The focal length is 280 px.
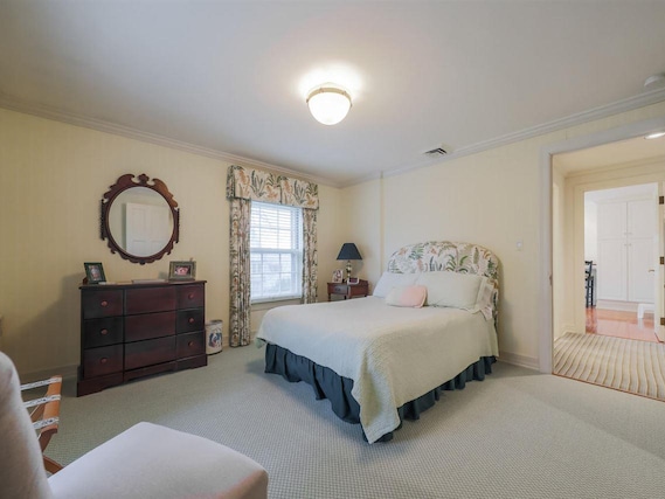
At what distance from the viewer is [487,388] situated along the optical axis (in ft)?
8.31

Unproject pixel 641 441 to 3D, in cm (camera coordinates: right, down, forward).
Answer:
(191, 119, 181)

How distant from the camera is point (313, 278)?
4476 mm

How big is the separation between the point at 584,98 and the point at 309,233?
336 centimetres

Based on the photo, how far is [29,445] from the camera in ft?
1.83

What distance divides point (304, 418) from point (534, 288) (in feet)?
8.48

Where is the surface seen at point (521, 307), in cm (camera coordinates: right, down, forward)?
(200, 62, 305)

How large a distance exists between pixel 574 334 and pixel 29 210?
6.62 meters

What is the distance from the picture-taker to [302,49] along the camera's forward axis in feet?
5.99

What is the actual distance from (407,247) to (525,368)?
1.88 metres

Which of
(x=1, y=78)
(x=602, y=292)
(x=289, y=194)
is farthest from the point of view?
(x=602, y=292)

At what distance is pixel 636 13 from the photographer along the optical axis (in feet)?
5.18

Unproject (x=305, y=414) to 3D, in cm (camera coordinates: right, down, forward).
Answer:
(-20, 122, 211)

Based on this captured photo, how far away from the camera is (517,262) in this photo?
3.09m

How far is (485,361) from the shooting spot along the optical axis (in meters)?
2.88

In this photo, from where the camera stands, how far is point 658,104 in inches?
91.8

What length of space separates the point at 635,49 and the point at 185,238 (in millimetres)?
4136

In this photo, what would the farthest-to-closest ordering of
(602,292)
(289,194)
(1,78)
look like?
(602,292) > (289,194) > (1,78)

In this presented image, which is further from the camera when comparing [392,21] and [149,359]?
[149,359]

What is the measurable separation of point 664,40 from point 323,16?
2.08 metres

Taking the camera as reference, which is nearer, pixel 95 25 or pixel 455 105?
pixel 95 25

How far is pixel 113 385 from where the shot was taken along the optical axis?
2.47 m
